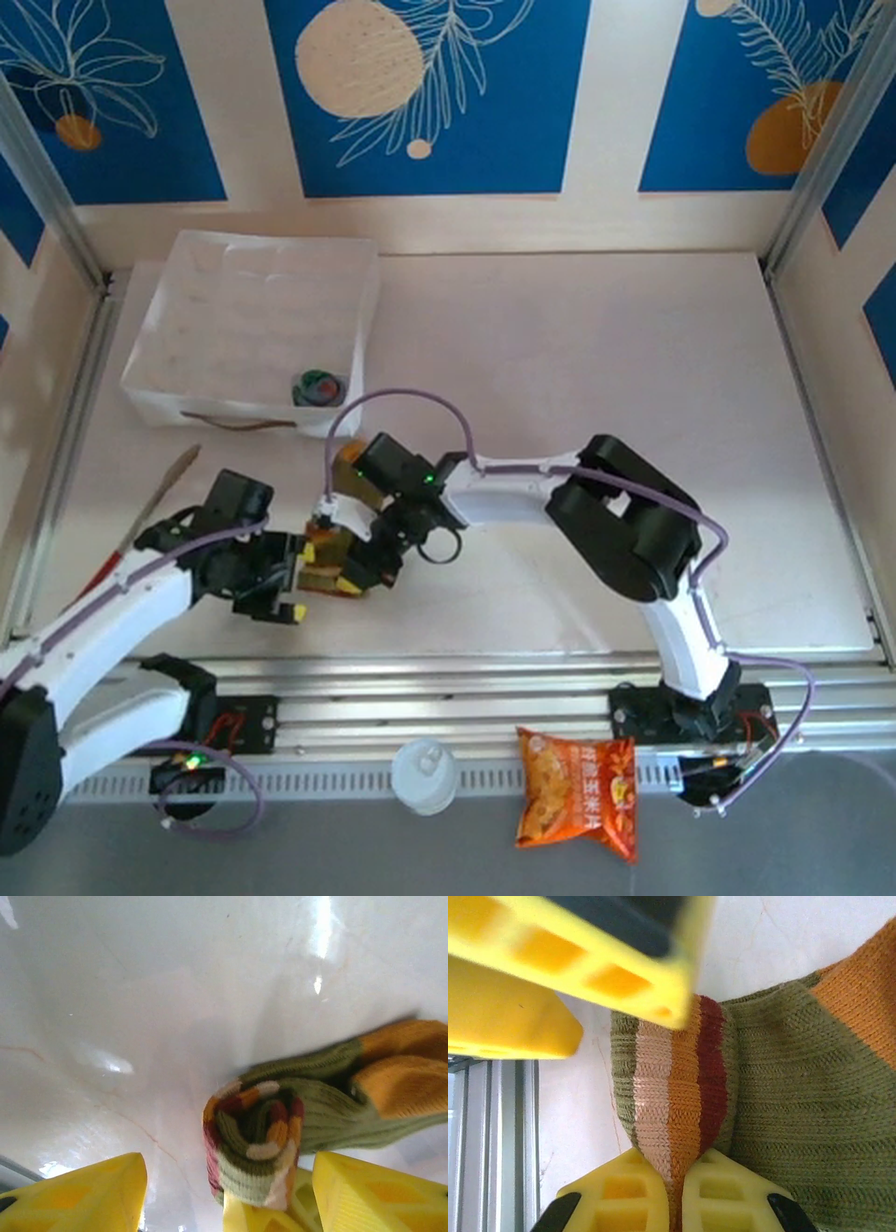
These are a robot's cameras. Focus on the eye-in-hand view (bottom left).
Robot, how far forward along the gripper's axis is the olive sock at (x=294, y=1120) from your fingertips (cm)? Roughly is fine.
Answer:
About 1 centimetre.
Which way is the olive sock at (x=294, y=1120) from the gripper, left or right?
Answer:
Right.
